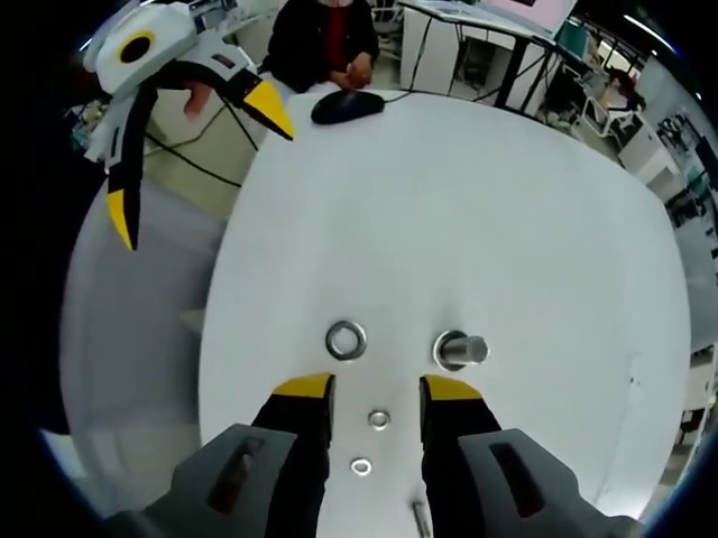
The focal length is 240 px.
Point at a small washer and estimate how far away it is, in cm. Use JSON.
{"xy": [342, 355], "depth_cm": 19.5}
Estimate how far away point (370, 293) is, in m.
0.21
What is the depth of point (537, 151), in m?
0.28
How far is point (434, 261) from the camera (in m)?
0.22
